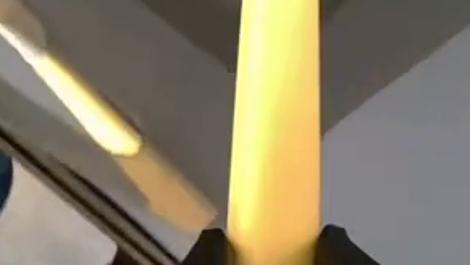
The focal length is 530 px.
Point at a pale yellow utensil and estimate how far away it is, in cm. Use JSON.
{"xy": [276, 73], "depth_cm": 9.9}
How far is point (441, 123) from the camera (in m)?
0.227
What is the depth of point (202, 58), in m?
0.215
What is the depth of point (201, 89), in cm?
22.6
